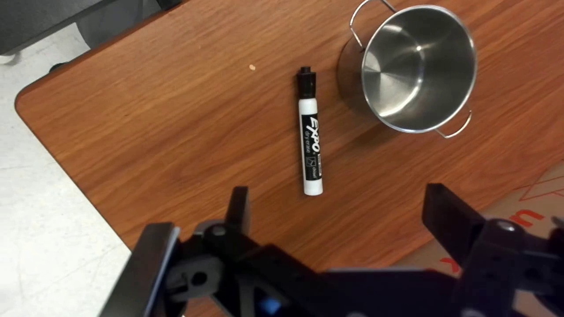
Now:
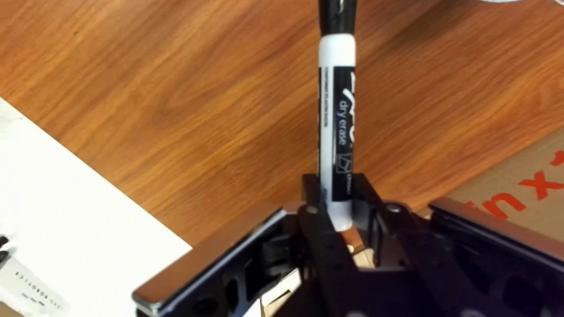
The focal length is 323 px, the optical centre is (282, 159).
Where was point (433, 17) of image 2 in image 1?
[374, 134]
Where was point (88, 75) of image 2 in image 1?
[126, 146]
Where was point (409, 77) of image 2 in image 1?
[358, 171]
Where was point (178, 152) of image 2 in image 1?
[179, 212]
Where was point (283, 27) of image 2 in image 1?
[273, 128]
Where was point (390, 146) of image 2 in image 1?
[345, 222]
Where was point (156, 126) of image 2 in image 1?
[167, 189]
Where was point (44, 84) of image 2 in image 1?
[89, 148]
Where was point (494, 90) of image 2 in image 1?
[417, 187]
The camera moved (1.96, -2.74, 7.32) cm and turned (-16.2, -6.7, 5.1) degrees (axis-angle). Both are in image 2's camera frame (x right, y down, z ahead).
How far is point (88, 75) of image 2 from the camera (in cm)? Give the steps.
In image 1: (126, 146)
Lens distortion: small
With the camera's turn undone = (126, 146) rotated by (16.2, 6.7, -5.1) degrees = (160, 67)
Parallax in x = 160 − 88 = 72 px
Pixels from centre = 160 − 282 = -122 px
Depth = (focal length × move right − pixels from centre × move ahead) ÷ parallax = (323 × 1.96 − (-122) × 7.32) ÷ 72 = (633.08 − (-893.04)) ÷ 72 = 1526.12 ÷ 72 = 21.2 cm
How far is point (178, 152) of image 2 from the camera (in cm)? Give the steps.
In image 1: (179, 212)
Lens distortion: small
With the camera's turn undone = (179, 212) rotated by (16.2, 6.7, -5.1) degrees = (221, 127)
Parallax in x = 221 − 178 = 43 px
Pixels from centre = 221 − 282 = -61 px
Depth = (focal length × move right − pixels from centre × move ahead) ÷ parallax = (323 × 1.96 − (-61) × 7.32) ÷ 43 = (633.08 − (-446.52)) ÷ 43 = 1079.6 ÷ 43 = 25.1 cm
